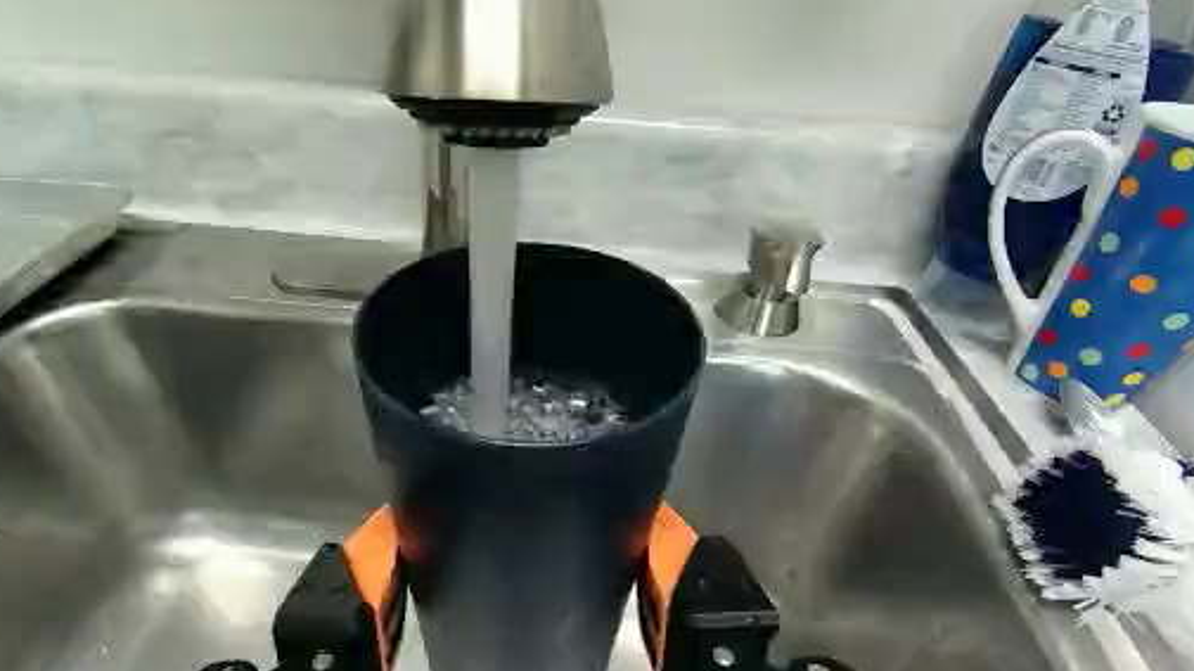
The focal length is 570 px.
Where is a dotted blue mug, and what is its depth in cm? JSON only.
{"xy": [1154, 261], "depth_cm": 26.8}
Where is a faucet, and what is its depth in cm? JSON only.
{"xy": [761, 304], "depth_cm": 35.8}
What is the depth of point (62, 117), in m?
0.415
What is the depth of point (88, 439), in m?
0.376
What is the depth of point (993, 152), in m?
0.339
